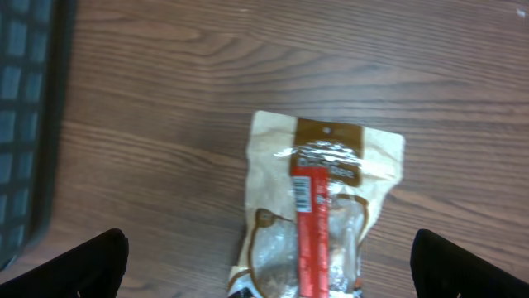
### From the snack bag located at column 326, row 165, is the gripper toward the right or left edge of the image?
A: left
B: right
A

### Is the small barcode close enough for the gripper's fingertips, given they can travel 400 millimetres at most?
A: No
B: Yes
B

